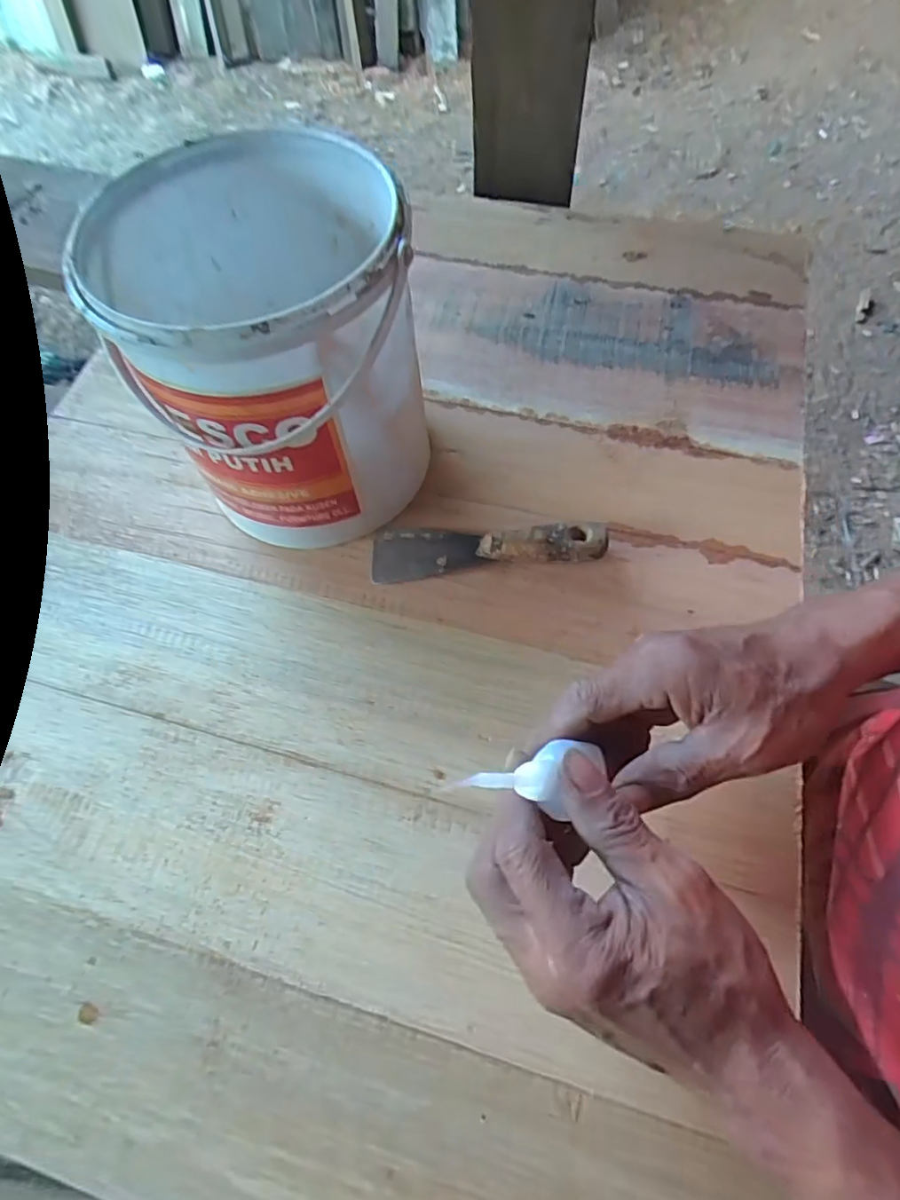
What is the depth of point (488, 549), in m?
0.424
